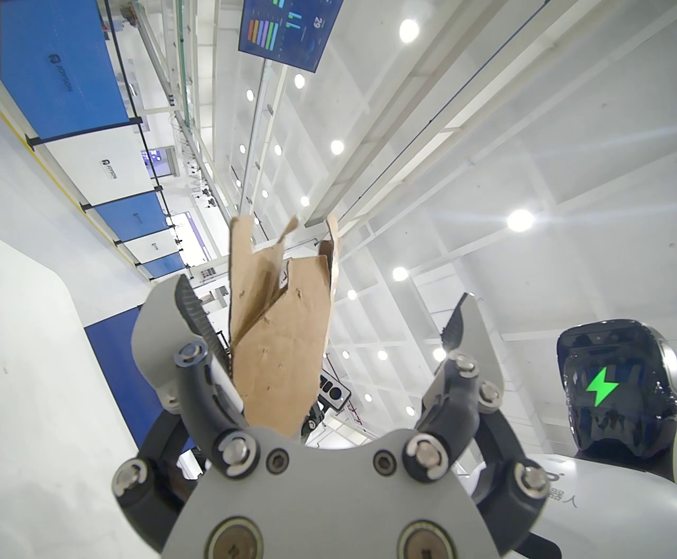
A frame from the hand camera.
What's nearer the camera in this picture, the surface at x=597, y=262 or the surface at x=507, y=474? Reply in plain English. The surface at x=507, y=474 is nearer the lens.
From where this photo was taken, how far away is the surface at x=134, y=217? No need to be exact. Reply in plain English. 3.9 m, roughly.
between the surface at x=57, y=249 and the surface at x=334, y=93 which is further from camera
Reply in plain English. The farther one is the surface at x=334, y=93.
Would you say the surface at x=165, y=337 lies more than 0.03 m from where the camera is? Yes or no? yes
